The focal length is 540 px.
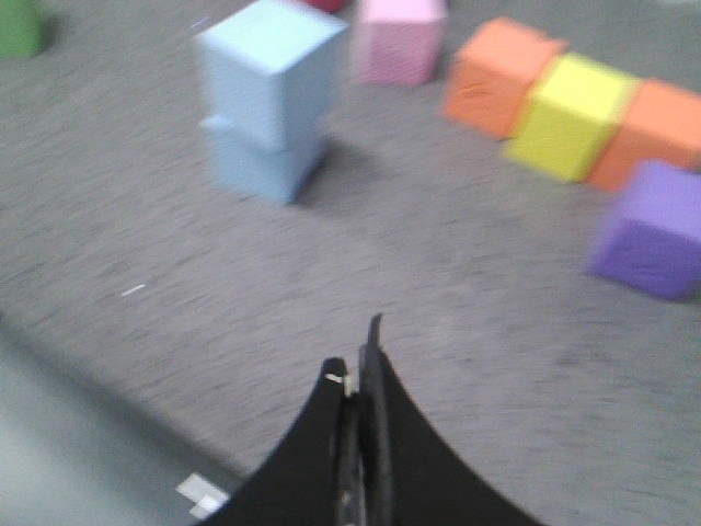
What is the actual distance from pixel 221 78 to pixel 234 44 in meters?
0.02

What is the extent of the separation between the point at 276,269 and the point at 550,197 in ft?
0.72

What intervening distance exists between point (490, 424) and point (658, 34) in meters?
0.49

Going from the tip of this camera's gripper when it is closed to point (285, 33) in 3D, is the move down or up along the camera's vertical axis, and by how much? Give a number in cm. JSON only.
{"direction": "up", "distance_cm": 16.1}

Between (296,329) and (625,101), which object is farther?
(625,101)

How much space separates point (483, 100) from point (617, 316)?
19.5 cm

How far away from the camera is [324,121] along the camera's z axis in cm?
45.9

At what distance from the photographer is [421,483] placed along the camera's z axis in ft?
0.23

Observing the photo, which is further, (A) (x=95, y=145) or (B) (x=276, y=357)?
(A) (x=95, y=145)

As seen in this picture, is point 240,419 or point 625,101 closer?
point 240,419

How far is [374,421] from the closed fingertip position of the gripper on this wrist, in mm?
30

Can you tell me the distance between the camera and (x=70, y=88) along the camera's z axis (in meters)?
0.47

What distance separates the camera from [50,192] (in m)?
0.39

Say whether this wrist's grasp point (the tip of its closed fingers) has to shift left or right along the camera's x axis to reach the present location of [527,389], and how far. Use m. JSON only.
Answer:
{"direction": "right", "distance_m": 0.104}

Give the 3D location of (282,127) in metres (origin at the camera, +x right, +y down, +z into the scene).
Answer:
(-0.040, -0.076, 0.336)

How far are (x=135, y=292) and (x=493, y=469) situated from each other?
23.9cm

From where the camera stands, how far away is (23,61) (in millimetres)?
483

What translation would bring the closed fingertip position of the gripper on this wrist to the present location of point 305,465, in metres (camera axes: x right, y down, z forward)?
(-0.009, -0.002, -0.042)

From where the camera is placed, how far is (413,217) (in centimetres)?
40.0

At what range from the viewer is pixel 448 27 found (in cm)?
55.5

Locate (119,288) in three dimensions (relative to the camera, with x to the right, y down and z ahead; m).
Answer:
(-0.145, 0.025, 0.347)

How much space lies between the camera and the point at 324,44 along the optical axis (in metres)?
0.33

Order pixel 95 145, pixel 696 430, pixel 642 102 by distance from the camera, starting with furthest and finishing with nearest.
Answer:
pixel 95 145 → pixel 642 102 → pixel 696 430

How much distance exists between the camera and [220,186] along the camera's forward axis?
40.6cm

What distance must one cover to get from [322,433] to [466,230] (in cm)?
32.8

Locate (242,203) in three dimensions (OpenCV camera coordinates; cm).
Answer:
(-7.7, -3.5, 39.7)

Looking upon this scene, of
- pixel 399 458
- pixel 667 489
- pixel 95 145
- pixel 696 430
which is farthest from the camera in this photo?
pixel 95 145
